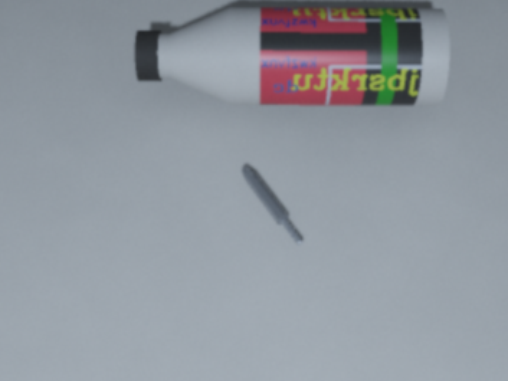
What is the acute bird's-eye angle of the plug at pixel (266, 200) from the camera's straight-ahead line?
about 30°
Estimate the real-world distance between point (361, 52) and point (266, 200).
about 9.9 centimeters
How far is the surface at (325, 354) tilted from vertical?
about 90°
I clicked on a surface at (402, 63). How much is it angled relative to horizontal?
about 56°
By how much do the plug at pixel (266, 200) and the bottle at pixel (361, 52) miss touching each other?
about 4.1 centimeters
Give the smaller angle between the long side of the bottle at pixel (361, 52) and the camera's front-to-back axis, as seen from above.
about 89°
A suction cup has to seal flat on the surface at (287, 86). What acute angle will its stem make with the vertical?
about 86°
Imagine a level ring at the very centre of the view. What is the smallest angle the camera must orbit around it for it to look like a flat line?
about 51°
